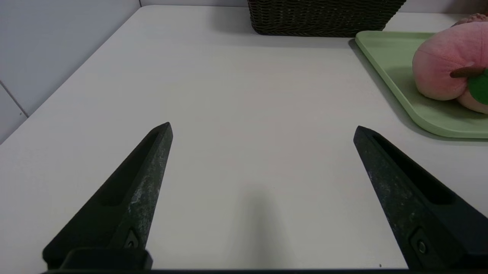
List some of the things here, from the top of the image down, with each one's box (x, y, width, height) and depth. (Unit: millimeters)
black wicker basket: [248, 0, 158, 37], 413 mm
pink plush peach: [413, 22, 75, 92], 263 mm
green tray: [355, 31, 133, 107], 392 mm

